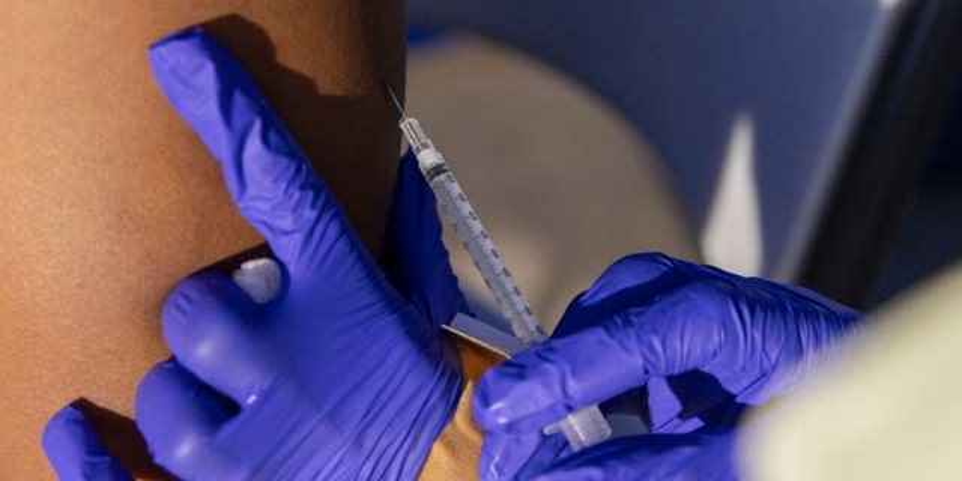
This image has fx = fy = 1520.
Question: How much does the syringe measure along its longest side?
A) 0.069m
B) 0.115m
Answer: B

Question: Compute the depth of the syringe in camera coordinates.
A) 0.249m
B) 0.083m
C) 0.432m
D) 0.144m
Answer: C

